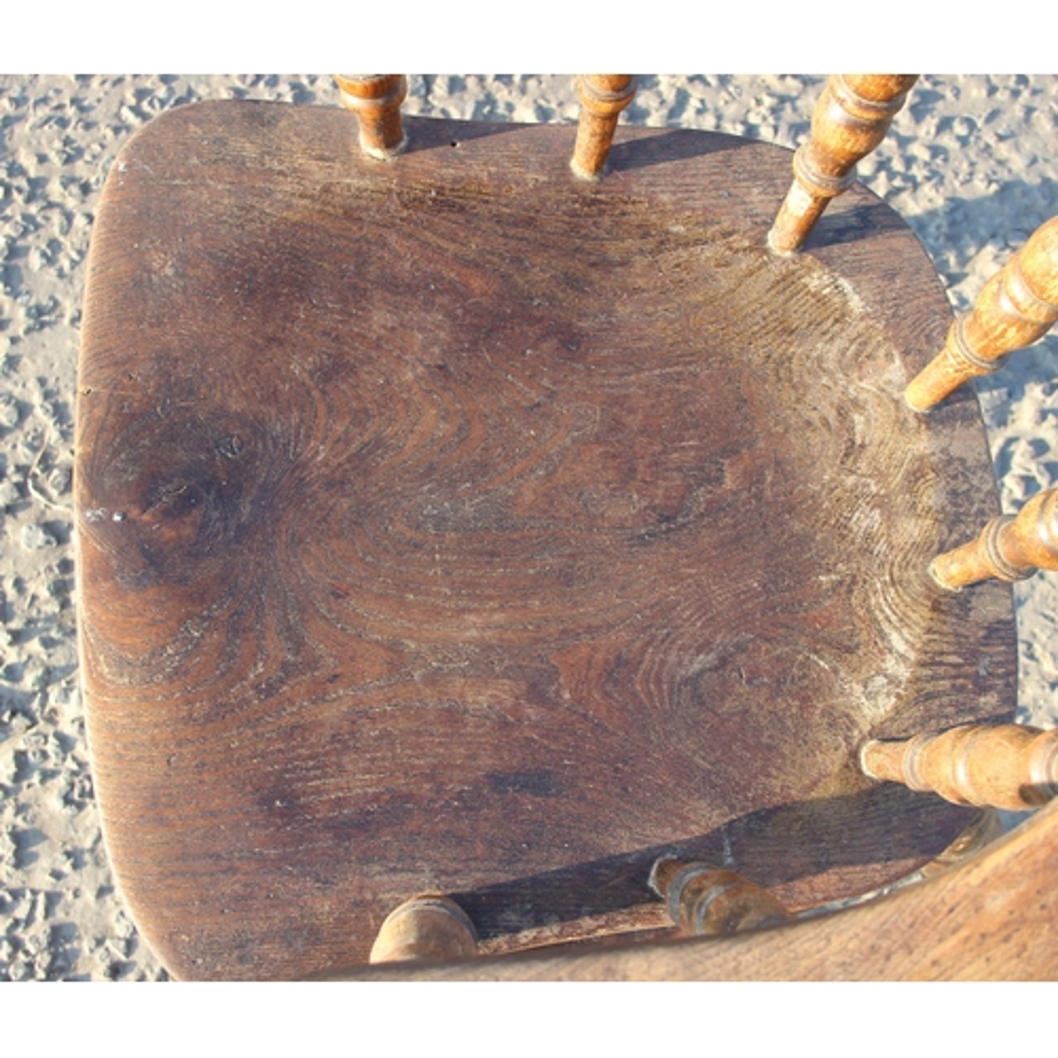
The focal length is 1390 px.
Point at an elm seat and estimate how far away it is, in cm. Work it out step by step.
Position in the image: (502, 534)
Edge pixels: (77, 502), (1004, 585)
Size in the image = sqrt((1004 - 77)^2 + (585 - 502)^2) = 931 px
True size ≈ 41.0 cm
Depth = focal length * true size / size in the image = 1390 * 41.0 / 931 = 61.2 cm
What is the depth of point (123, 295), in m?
0.617
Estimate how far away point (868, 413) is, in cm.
62.6
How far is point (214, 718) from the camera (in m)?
0.591
